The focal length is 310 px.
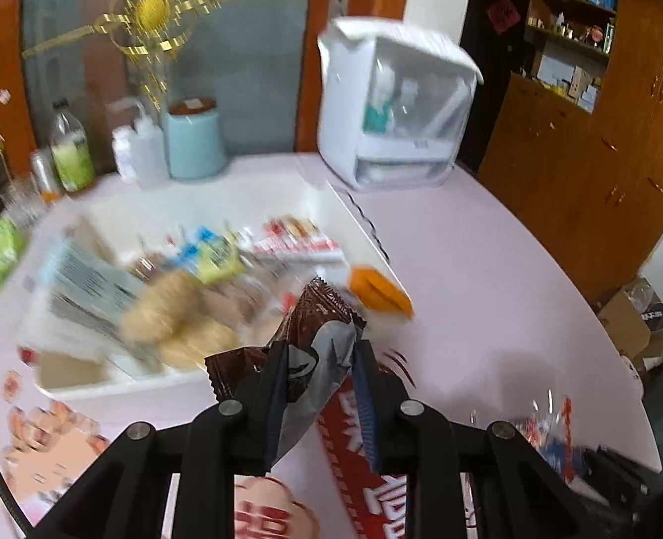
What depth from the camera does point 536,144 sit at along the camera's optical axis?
1517 millimetres

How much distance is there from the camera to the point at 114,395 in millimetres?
160

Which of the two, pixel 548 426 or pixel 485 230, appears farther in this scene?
pixel 485 230

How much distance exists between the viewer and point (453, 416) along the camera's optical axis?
0.264 m

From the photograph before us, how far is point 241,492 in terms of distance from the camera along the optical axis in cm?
19.0

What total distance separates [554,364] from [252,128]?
68.8 centimetres

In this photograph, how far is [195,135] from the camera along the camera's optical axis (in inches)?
17.10

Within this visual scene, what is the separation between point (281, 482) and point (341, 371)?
0.160 metres

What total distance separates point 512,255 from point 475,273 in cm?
12.2

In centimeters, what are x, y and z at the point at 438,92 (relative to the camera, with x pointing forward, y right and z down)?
(45.0, 19.1, -31.0)

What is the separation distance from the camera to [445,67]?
0.416m

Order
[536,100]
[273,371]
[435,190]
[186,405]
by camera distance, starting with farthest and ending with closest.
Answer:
[536,100] > [435,190] > [186,405] > [273,371]

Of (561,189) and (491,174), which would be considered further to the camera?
(491,174)

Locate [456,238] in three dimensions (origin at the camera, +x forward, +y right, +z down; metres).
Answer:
(0.478, 0.208, -0.052)

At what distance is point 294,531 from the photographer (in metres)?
0.173

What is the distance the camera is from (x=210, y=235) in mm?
360

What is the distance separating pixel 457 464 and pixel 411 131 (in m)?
0.523

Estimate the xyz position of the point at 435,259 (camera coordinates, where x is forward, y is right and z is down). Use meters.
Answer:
(0.429, 0.152, -0.014)

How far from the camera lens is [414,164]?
522mm

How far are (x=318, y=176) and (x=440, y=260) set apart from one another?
272 millimetres

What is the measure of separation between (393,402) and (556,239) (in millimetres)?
2043

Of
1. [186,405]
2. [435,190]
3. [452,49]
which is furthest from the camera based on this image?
[435,190]
